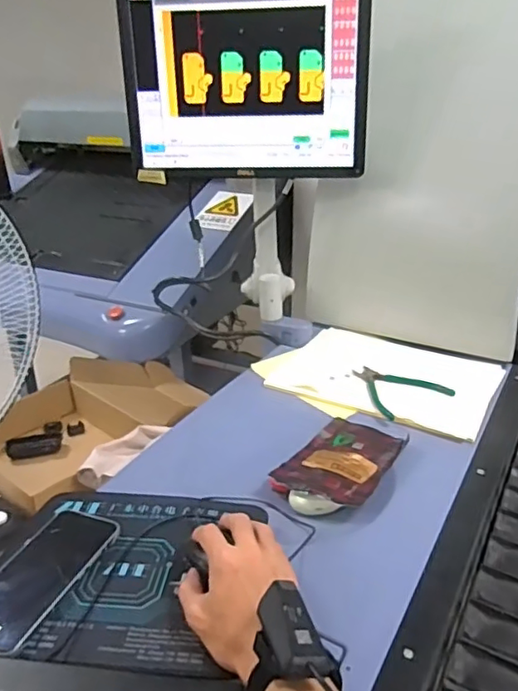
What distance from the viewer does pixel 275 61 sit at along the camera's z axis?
84.0 centimetres

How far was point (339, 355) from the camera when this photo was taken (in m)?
0.942

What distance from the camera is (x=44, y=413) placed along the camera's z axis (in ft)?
4.247

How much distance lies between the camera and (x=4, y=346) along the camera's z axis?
0.887 meters

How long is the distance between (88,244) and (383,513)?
60.41 inches

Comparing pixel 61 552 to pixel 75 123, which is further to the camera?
pixel 75 123

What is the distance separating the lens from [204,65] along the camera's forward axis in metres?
0.855

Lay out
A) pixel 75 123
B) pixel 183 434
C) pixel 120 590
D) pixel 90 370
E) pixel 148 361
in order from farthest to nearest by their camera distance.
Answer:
pixel 75 123, pixel 148 361, pixel 90 370, pixel 183 434, pixel 120 590

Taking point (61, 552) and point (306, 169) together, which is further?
point (306, 169)

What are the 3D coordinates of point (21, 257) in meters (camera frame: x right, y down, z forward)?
(-0.362, -0.135, 0.878)

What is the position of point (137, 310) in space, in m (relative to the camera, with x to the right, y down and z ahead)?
(-0.335, -0.098, 1.587)

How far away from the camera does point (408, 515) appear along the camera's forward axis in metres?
0.623

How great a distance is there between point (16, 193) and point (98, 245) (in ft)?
1.621

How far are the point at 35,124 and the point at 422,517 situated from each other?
211.2 cm

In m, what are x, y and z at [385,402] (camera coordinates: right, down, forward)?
(0.180, 0.081, 0.817)

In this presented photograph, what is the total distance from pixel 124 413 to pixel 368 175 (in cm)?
84.4

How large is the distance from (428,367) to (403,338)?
8.6 centimetres

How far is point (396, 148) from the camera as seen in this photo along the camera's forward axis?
2.966 feet

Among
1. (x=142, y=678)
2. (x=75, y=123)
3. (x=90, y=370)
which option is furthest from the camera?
(x=75, y=123)

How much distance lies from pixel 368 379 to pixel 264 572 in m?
0.446

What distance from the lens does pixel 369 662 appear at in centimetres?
46.9

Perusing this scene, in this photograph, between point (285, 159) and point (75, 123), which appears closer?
point (285, 159)

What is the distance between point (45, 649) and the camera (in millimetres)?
480
